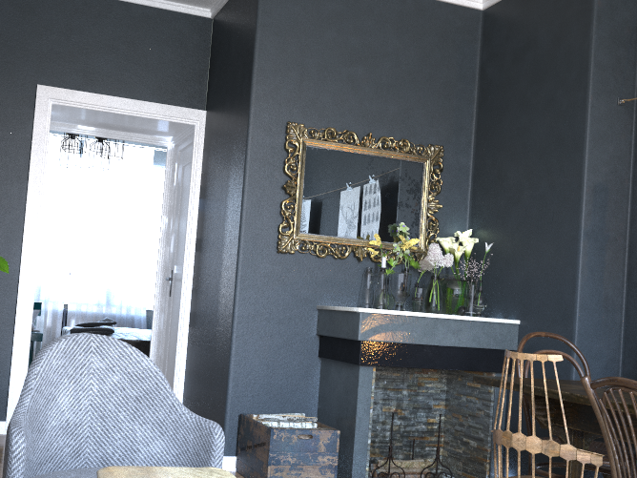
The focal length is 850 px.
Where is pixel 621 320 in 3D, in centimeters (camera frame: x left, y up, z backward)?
(-158, -42, -444)

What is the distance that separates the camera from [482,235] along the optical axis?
525 centimetres

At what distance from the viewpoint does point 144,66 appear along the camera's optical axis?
5839mm

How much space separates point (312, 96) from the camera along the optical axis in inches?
199

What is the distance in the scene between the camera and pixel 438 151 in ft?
17.4

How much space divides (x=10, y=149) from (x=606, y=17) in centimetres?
370

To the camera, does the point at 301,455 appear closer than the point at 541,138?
Yes

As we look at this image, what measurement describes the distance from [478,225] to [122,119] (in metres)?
2.72

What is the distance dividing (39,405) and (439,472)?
3293mm

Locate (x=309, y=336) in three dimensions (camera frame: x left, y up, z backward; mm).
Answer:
(54, -574, -4971)

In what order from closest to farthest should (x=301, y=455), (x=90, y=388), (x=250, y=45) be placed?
(x=90, y=388)
(x=301, y=455)
(x=250, y=45)

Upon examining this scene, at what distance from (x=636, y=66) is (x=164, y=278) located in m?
3.83

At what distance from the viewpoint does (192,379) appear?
558 cm

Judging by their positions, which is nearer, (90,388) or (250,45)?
(90,388)

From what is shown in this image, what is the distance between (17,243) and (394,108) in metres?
2.57

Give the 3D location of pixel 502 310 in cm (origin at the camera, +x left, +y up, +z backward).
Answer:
(-107, -42, -496)

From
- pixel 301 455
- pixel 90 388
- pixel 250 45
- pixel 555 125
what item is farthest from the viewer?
pixel 250 45

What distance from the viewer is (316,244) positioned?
498 cm

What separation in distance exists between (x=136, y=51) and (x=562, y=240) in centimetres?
314

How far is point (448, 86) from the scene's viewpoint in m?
5.40

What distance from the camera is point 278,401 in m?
4.88

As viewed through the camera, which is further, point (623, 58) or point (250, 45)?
point (250, 45)

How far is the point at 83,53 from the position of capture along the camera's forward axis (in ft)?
18.7
